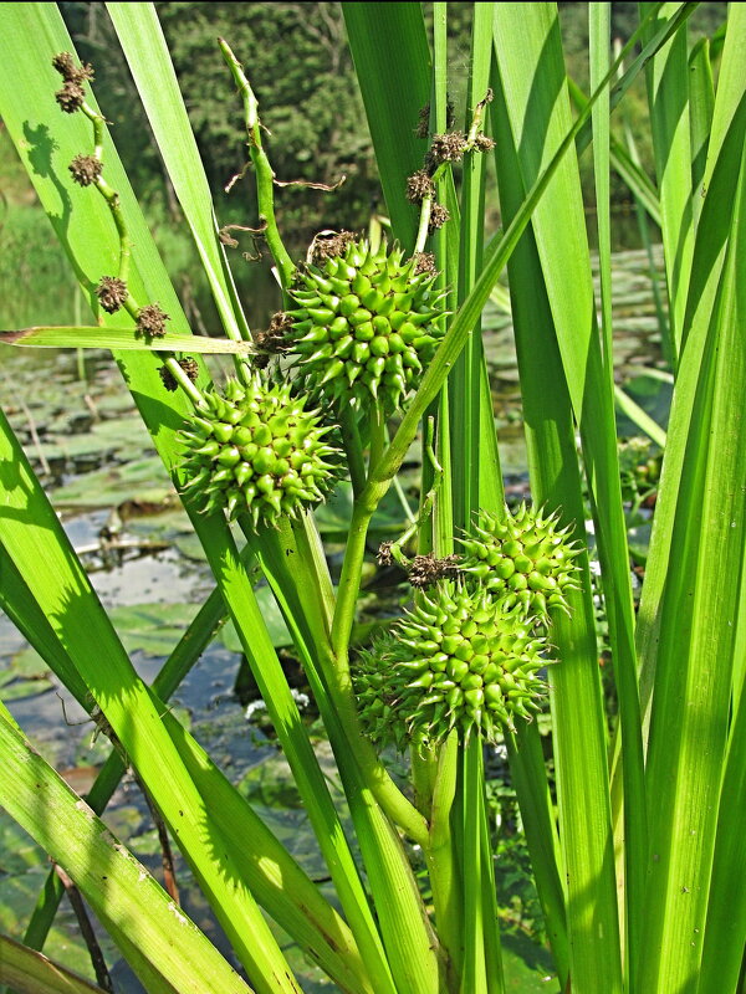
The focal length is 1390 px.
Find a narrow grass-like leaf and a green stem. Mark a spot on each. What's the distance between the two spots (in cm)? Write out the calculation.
Narrow grass-like leaf: pixel (555, 482), depth ≈ 21.4 cm
Green stem: pixel (445, 855), depth ≈ 21.7 cm
Offset in the image plane ≈ 6.0 cm
Depth offset = 21.7 - 21.4 = 0.3 cm
Distance = √(offset in the image plane² + depth offset²) = √(6.0² + 0.3²) = 6.0 cm
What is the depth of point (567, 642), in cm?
21.2
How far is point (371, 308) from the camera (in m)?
0.174
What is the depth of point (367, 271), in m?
0.175
